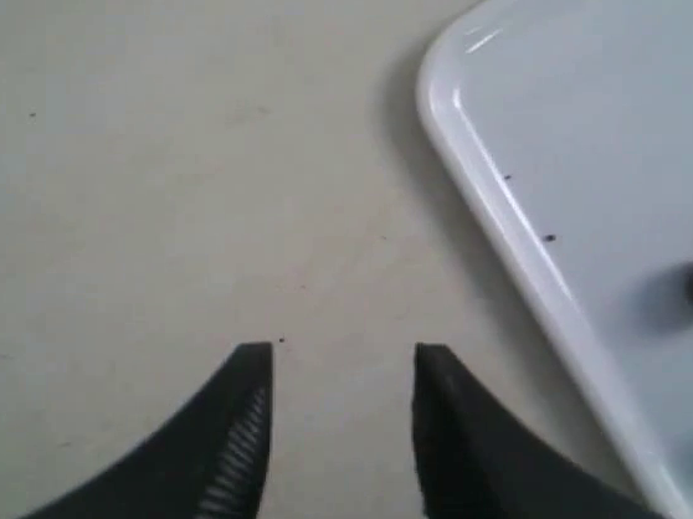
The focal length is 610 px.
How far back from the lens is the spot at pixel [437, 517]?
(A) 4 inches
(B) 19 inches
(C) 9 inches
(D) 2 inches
(A) 4 inches
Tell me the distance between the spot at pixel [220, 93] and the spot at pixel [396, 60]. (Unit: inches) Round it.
3 inches
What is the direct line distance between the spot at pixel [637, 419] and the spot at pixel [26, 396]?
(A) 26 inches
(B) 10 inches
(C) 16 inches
(B) 10 inches
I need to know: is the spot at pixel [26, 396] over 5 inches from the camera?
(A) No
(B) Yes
(B) Yes
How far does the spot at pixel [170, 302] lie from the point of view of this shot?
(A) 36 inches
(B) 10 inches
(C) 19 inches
(B) 10 inches
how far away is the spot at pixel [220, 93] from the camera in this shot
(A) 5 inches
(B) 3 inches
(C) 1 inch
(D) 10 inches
(D) 10 inches
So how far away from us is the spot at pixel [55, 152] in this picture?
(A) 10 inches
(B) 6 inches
(A) 10 inches
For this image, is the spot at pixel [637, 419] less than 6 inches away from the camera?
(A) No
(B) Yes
(A) No
